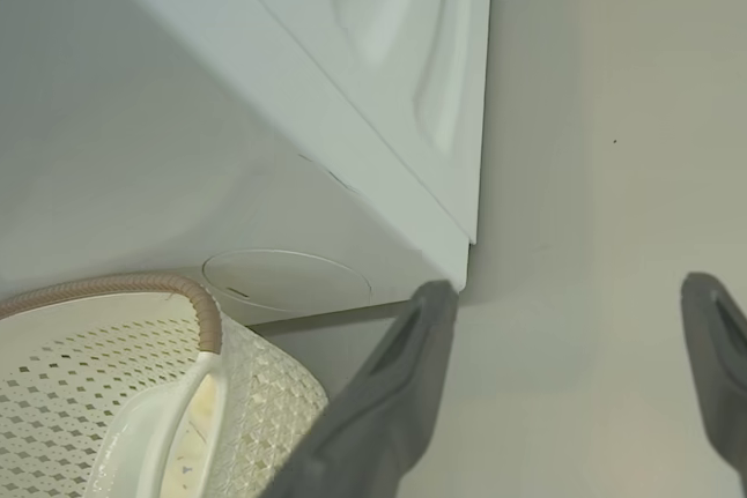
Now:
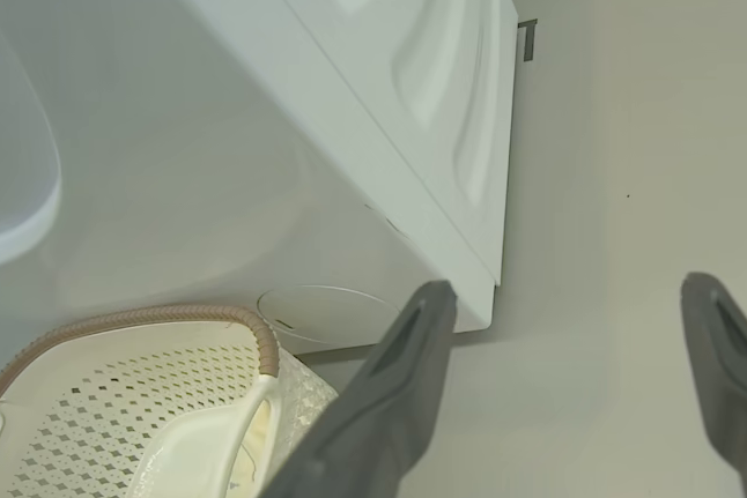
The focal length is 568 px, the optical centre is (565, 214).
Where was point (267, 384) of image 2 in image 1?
[208, 361]
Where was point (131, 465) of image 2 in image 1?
[93, 444]
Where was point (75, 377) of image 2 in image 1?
[22, 355]
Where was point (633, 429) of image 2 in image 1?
[623, 396]
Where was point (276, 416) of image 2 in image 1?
[222, 395]
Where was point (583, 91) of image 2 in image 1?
[566, 28]
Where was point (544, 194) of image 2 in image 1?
[524, 143]
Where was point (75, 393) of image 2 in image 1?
[24, 372]
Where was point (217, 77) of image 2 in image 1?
[94, 4]
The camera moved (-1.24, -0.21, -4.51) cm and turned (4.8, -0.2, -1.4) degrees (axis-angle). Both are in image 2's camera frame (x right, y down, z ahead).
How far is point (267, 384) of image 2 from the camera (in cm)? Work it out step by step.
Same point in image 1: (208, 361)
Lens distortion: small
Without the rotation = (208, 361) rotated by (-4.8, 0.2, 1.4) degrees = (198, 404)
Parallax in x = 198 - 267 = -69 px
Pixels from centre = 198 - 565 = -367 px
Depth = (focal length * move right - pixels from centre * move ahead) / parallax = (568 * (-1.24) - (-367) * (-4.51)) / (-69) = (-704.32 - 1655.17) / (-69) = -2359.49 / (-69) = 34.2 cm
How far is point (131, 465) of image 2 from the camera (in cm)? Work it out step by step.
Same point in image 1: (93, 444)
Lens distortion: too large to triangulate
Estimated depth ~ 48.3 cm
